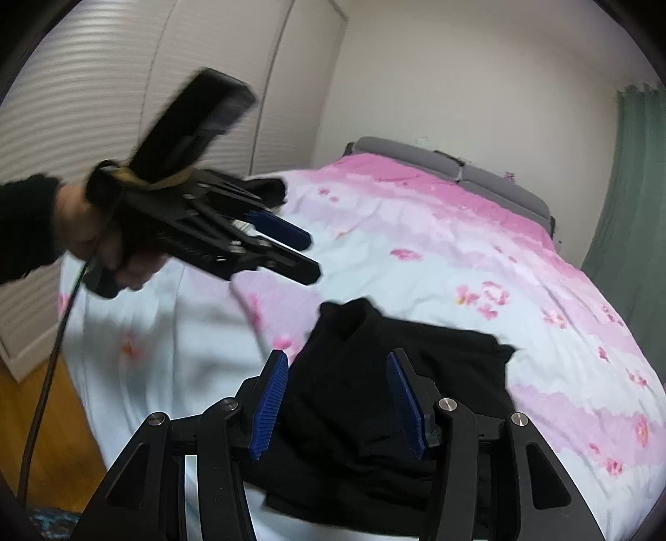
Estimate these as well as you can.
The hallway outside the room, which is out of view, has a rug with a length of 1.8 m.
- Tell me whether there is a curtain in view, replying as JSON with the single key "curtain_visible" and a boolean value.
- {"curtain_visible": true}
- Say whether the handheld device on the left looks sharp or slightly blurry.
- Slightly blurry
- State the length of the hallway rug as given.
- 1.8 m
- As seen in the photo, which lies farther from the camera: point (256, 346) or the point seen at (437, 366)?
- the point seen at (437, 366)
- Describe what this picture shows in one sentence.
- A gripper with blue-padded jaws faces a crumpled black cloth on a bed with pink and white floral bedding, while a hand on the left holds another black gripper device.
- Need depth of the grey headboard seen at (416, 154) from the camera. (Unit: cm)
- 182.1cm
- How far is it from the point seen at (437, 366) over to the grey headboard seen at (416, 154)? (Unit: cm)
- 200.6cm
